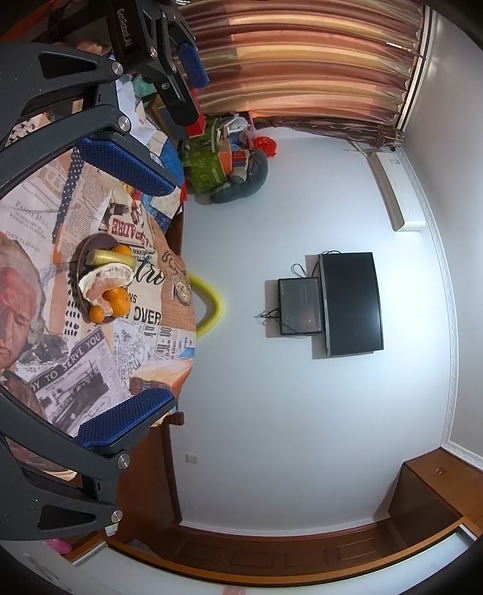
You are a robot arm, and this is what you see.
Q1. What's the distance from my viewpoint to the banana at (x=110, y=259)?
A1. around 0.40 m

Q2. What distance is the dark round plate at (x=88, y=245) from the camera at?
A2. around 0.38 m

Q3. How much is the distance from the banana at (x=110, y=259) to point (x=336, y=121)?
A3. around 2.26 m

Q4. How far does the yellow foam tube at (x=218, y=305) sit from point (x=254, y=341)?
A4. around 0.37 m

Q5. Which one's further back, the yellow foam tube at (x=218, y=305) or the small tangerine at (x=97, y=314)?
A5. the yellow foam tube

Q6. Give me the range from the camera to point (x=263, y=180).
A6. around 1.72 m

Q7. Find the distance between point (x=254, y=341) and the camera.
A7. around 1.60 m

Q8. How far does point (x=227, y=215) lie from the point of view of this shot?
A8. around 1.84 m

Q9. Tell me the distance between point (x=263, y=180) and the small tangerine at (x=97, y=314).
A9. around 1.71 m

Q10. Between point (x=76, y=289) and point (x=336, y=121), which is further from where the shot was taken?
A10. point (x=336, y=121)

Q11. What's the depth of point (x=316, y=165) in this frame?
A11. around 1.82 m

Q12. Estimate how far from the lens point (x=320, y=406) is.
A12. around 1.41 m

